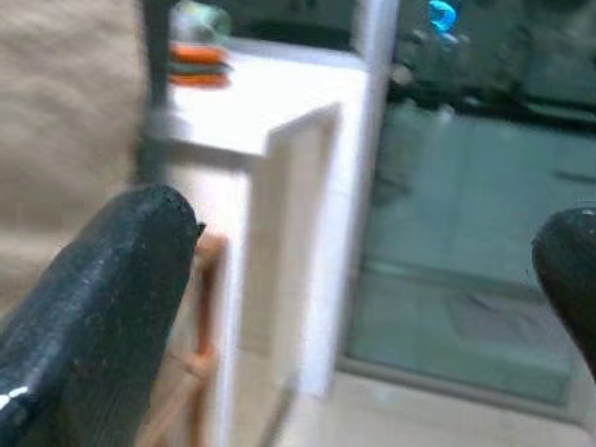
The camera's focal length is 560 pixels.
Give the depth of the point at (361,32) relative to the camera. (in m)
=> About 1.07 meters
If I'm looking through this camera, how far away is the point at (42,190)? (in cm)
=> About 41 centimeters
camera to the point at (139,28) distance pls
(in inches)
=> About 19 inches
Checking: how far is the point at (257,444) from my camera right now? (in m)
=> About 1.05 meters
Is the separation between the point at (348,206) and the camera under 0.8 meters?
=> No
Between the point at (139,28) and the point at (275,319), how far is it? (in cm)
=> About 62 centimeters
